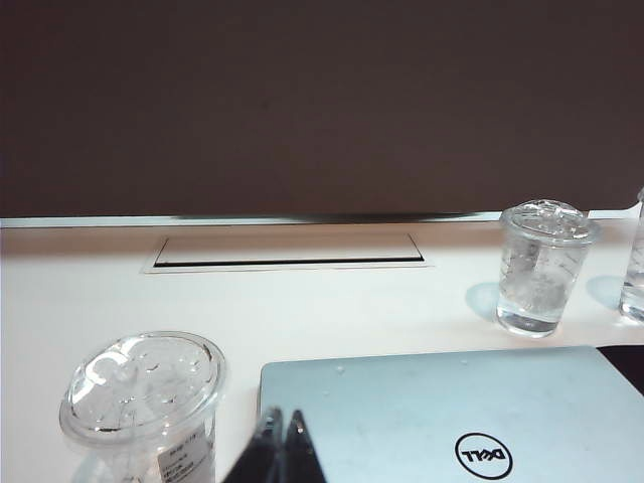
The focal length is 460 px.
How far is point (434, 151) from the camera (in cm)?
71.4
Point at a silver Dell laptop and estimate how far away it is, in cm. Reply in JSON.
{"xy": [453, 413], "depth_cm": 36.8}
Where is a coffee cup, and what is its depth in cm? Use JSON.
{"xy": [142, 404], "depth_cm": 25.4}
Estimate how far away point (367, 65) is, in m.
0.641
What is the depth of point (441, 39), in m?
0.632
